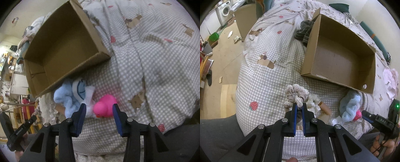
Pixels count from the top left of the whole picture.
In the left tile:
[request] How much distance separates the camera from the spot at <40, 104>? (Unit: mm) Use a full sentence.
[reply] The depth of the spot at <40, 104> is 328 mm.
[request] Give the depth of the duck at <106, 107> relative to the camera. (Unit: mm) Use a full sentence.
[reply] The range from the camera to the duck at <106, 107> is 137 mm.
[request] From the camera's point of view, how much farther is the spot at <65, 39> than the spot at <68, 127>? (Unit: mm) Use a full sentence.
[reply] The range offset of the spot at <65, 39> beyond the spot at <68, 127> is 157 mm.
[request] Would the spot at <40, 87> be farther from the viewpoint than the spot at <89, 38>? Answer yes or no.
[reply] yes
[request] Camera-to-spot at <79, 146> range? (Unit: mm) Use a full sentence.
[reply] From the look of it, the spot at <79, 146> is 179 mm from the camera.
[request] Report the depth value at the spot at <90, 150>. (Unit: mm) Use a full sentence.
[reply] From where the picture was taken, the spot at <90, 150> is about 166 mm away.
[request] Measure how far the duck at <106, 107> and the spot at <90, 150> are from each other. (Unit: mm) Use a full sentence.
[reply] The straight-line distance between the duck at <106, 107> and the spot at <90, 150> is 155 mm.
